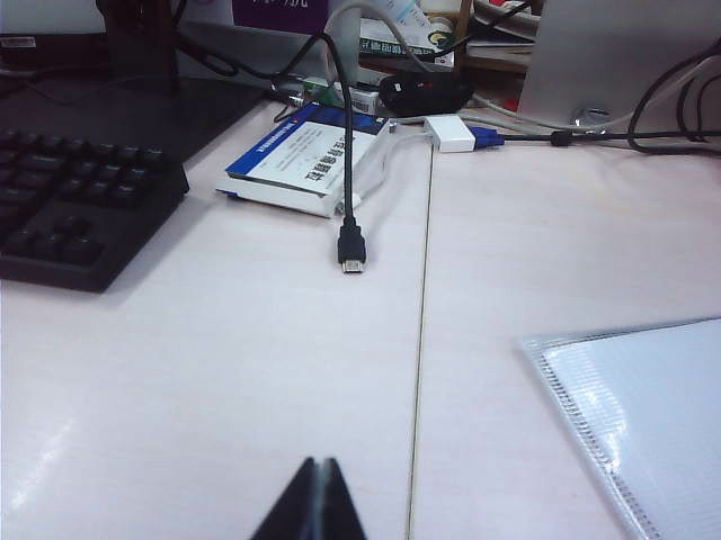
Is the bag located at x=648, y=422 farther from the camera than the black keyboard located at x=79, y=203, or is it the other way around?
the black keyboard
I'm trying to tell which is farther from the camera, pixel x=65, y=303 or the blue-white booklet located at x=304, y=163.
the blue-white booklet located at x=304, y=163
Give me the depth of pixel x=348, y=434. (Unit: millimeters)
around 255 mm
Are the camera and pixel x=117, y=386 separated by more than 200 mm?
yes
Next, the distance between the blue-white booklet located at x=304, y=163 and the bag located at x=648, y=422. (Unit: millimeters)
around 310 mm
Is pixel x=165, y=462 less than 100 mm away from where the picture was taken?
no
